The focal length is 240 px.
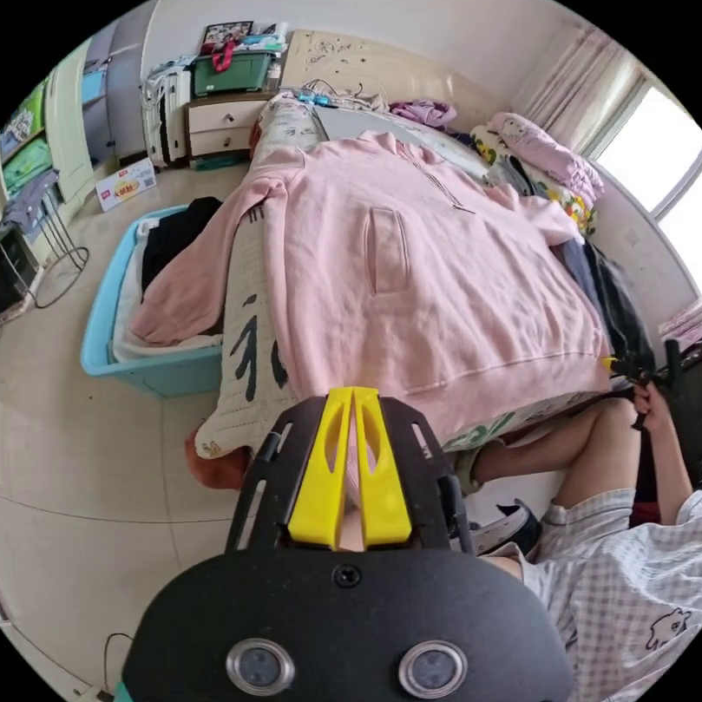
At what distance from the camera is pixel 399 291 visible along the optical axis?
0.24 meters

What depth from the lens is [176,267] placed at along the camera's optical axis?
432 millimetres

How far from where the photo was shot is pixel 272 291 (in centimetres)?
22.8

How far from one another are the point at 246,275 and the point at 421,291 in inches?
7.78

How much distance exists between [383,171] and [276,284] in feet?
1.44

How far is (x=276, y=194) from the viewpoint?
33.5cm

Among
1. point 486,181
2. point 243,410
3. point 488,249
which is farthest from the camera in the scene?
point 486,181

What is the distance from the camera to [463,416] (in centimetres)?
25.1

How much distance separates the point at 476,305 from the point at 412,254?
10.1 centimetres

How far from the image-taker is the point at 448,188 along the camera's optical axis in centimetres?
51.5

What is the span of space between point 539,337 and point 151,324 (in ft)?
2.46

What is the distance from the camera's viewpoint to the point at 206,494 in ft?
1.64

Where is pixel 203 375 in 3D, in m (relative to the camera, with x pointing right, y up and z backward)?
(-0.346, -0.048, -0.510)

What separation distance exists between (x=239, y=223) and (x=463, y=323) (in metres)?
0.36

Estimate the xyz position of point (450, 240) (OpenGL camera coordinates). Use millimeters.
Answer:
(161, 184, -362)

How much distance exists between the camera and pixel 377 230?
11.98 inches

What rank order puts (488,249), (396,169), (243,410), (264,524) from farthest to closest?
(396,169) → (488,249) → (243,410) → (264,524)

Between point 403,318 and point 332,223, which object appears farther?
point 332,223

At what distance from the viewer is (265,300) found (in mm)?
232

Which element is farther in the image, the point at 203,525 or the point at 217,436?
the point at 203,525

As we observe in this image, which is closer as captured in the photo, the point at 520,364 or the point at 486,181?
the point at 520,364

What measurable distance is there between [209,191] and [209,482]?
1.72 meters

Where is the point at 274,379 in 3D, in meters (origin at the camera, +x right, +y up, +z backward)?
(-0.063, -0.023, -0.193)
